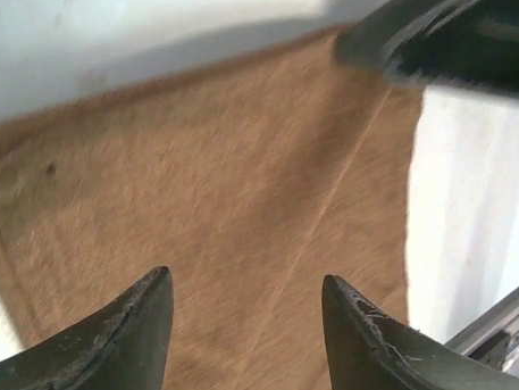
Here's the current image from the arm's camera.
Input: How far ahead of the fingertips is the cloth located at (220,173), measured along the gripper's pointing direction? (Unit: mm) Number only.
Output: 68
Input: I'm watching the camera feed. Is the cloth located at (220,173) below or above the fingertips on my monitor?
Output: above
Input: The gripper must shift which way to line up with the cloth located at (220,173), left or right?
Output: left
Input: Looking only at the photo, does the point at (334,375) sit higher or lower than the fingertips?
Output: lower
